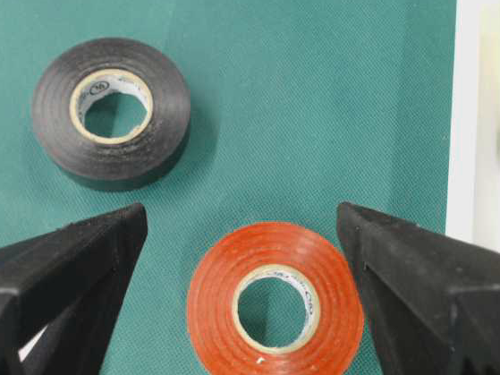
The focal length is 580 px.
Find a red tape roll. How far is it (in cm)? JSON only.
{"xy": [284, 251], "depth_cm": 24.4}
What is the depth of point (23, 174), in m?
0.262
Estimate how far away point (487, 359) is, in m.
0.078
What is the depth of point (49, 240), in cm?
11.6
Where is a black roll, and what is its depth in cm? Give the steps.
Position in the image: (97, 68)
Endpoints: (31, 114), (189, 114)
Span in pixels = 189 - 31 = 158 px
Physical span ≈ 6.8 cm
Depth = focal length * physical span / span in pixels = 580 * 6.8 / 158 = 25.0 cm
